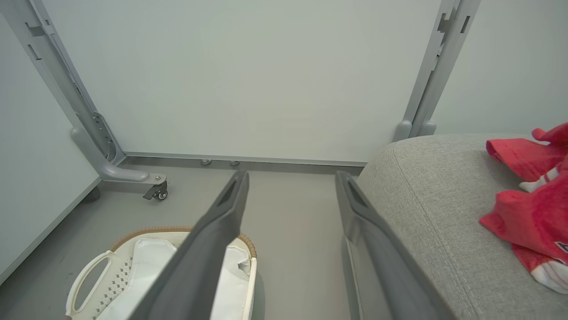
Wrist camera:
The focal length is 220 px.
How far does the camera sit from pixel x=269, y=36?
51.3 cm.

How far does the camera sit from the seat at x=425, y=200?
26.6 cm.

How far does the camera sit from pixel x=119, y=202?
69.5 cm.

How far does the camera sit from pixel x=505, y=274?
18.1 cm.

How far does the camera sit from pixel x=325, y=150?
70.2 cm.

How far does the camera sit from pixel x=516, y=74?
50.7 cm.

